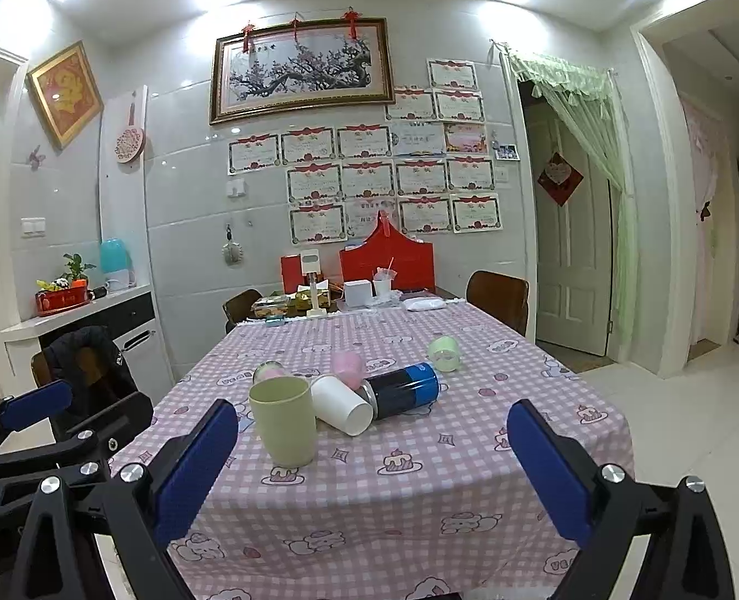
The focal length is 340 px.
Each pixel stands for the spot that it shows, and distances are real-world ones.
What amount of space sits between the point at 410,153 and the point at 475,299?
2.697 feet

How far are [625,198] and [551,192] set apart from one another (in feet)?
2.166

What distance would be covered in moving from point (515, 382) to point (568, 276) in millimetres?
2234

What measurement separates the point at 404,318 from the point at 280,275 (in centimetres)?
85.8

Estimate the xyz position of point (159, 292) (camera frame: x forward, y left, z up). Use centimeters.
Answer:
(163.6, 117.4, 5.0)

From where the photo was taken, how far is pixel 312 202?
1.628m

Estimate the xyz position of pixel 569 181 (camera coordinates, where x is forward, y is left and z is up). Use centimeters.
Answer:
(214.7, -152.2, 91.4)

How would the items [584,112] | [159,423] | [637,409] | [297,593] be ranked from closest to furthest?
[297,593], [159,423], [637,409], [584,112]

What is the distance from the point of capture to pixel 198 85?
143.7cm

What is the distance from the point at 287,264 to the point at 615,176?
211.6cm

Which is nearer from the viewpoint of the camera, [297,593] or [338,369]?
[297,593]

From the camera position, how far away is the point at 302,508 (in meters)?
0.328

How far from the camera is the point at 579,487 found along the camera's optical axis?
0.064 m

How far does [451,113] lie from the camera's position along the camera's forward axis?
159.0cm

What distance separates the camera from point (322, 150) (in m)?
1.581

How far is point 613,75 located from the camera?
5.091 feet

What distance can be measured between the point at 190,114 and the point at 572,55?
2.436m

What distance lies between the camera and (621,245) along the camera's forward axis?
1858 mm

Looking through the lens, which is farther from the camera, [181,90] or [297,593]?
[181,90]

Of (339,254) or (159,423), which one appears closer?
(159,423)

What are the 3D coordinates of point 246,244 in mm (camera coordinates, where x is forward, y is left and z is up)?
(1636, 629, 286)

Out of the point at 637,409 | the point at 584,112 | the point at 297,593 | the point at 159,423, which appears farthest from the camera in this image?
the point at 584,112

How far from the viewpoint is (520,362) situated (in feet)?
2.101
